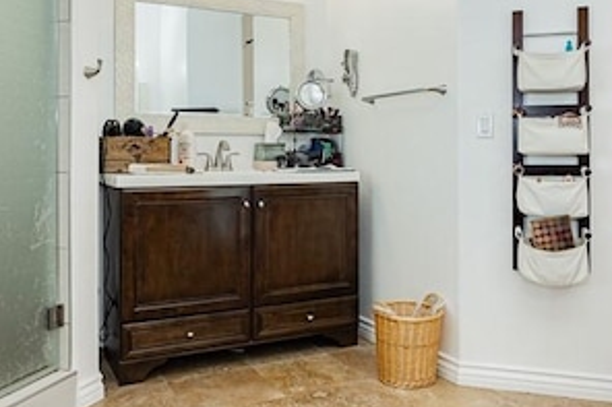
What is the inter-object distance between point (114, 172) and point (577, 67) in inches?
78.1

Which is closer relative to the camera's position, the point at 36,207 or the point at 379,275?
the point at 36,207

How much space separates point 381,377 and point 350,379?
0.46ft

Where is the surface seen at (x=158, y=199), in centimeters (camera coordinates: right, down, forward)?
(-63, -2, 270)

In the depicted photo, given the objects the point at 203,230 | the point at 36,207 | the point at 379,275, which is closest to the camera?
the point at 36,207

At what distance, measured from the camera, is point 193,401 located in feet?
8.34

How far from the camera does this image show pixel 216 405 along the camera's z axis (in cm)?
250

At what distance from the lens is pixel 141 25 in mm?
3162

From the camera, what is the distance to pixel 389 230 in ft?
10.5

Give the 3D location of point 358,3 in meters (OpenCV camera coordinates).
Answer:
(0.29, -1.11, 3.36)

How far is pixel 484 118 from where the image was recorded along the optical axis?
263 centimetres

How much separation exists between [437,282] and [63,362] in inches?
62.9

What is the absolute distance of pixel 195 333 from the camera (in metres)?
2.82

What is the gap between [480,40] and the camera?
261 centimetres

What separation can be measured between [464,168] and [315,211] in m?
0.76

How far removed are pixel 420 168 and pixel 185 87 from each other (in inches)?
51.3

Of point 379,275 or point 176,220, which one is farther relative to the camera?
point 379,275

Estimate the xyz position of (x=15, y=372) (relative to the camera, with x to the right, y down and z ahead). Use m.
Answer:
(-1.02, 0.59, 2.26)

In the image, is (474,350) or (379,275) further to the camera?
(379,275)

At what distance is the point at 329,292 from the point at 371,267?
1.15ft

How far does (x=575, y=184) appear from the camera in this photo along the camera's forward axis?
7.93 ft

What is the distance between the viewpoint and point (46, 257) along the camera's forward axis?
239cm

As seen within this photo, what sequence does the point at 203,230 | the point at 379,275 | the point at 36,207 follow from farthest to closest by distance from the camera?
the point at 379,275 > the point at 203,230 > the point at 36,207
